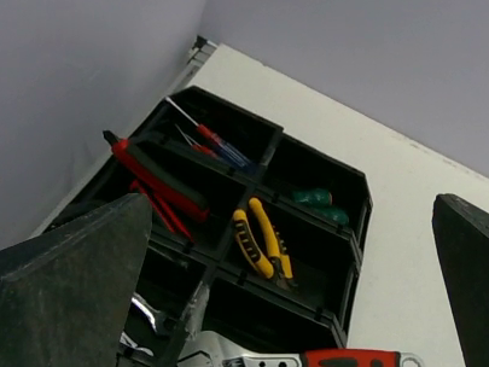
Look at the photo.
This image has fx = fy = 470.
Would the hand remain short of the black organizer tray at (262, 316) following a 6 centimeters forward move along its axis?
Yes
Does the end effector need a leftward or rightward shift to align with the black organizer tray at (262, 316)?
Left
